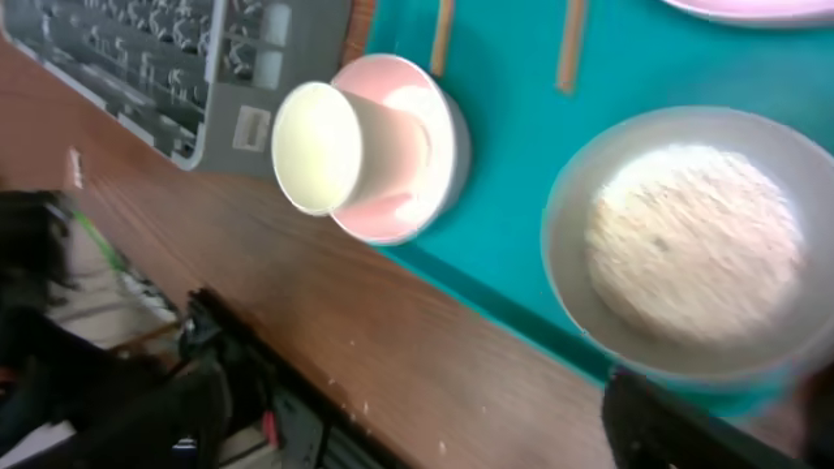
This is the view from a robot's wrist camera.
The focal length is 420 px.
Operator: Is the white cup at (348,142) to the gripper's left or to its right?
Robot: left
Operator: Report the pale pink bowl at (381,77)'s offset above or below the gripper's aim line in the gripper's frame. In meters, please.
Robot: 0.049 up
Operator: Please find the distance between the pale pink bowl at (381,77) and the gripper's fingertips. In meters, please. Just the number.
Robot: 0.222
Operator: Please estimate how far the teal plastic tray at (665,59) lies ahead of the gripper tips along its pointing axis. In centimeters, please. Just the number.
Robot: 16.3
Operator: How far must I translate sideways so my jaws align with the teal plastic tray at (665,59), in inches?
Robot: 5.1 to the right
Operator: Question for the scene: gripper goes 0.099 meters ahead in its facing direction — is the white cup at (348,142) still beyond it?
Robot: Yes.
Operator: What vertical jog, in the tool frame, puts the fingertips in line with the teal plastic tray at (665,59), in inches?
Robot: 2.5 up
